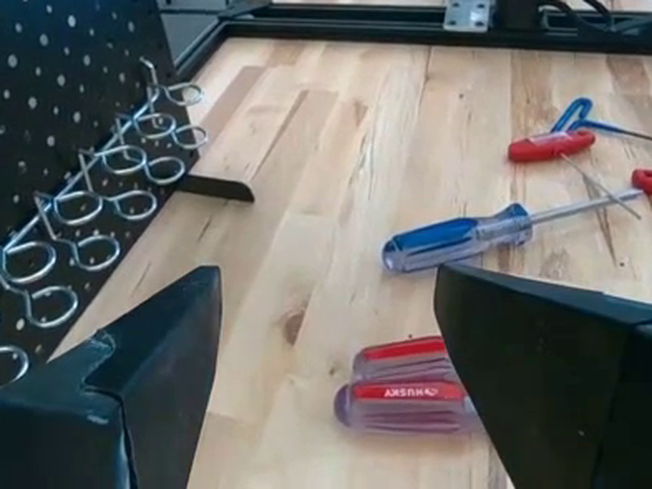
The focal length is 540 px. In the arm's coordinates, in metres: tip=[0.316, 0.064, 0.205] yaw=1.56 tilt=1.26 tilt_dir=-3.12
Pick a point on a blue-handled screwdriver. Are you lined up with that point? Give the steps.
Blue-handled screwdriver: pixel (460, 237)
Going straight down, the gripper lands: below the picture
Error right in the picture ≈ 0.091 m
Error up in the picture ≈ 0.208 m
Picture right, in the arm's axes = (cos(yaw), sin(yaw)) = (cos(1.56), sin(1.56)) = (0.011, 1.000)
Picture up, in the arm's axes = (-sin(yaw), cos(yaw)) = (-1.000, 0.011)
Move = error right × picture right + error up × picture up = 0.091 × (0.011, 1.000) + 0.208 × (-1.000, 0.011) = (-0.207, 0.093) m
Goal = tip + move = (0.316, 0.064) + (-0.207, 0.093) = (0.109, 0.157) m
Length of the move = √((-0.207)² + 0.093²) = 0.227 m
Lined up (within 0.02 m)? 0.227 ≥ 0.02, so no
